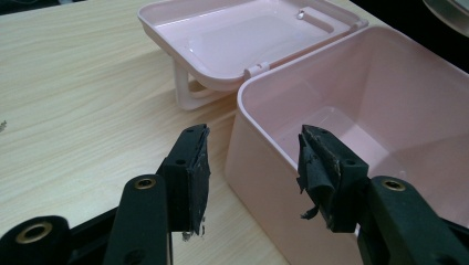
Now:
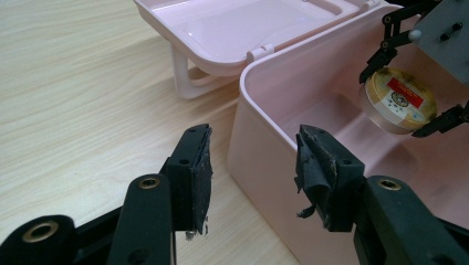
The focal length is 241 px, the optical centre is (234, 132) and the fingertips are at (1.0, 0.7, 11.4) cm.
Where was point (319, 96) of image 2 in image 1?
[312, 109]
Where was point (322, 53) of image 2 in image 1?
[315, 70]
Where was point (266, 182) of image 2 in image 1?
[262, 190]
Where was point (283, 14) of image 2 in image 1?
[279, 32]
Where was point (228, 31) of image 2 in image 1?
[226, 47]
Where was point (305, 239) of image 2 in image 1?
[301, 244]
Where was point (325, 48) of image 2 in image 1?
[318, 65]
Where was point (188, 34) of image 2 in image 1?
[189, 50]
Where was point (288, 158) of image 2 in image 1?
[282, 167]
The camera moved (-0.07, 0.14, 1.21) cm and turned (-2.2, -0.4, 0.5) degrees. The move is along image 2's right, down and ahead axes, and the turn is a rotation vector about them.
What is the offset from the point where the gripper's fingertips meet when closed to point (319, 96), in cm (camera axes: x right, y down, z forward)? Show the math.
Same point in image 1: (312, 109)
Lens distortion: small
Corrected for the turn = (312, 109) rotated by (2.2, 0.4, -0.5) degrees = (314, 99)
Disparity in x = 314 - 319 = -5 px, too small to triangulate
Depth ~ 31.2 cm
Right of the camera = (x - centre x) * depth / focal length = (319 - 234) * 31.2 / 241 = 11.0 cm
Down from the camera = (y - centre y) * depth / focal length = (96 - 132) * 31.2 / 241 = -4.7 cm
Offset = (right, down, depth) - fingertips = (11.0, -4.7, 31.2) - (1.0, 0.7, 11.4) = (10.0, -5.4, 19.8) cm
Is that point where the fingertips would close? no
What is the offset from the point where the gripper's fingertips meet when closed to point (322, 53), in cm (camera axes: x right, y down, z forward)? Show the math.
Same point in image 1: (315, 70)
Lens distortion: small
Corrected for the turn = (315, 70) rotated by (2.2, 0.4, -0.5) degrees = (317, 59)
Disparity in y = 59 - 53 = 6 px, too small to triangulate
Depth ~ 22.3 cm
Right of the camera = (x - centre x) * depth / focal length = (322 - 234) * 22.3 / 241 = 8.1 cm
Down from the camera = (y - centre y) * depth / focal length = (53 - 132) * 22.3 / 241 = -7.3 cm
Offset = (right, down, depth) - fingertips = (8.1, -7.3, 22.3) - (1.0, 0.7, 11.4) = (7.1, -8.0, 10.9) cm
Is that point where the fingertips would close? no
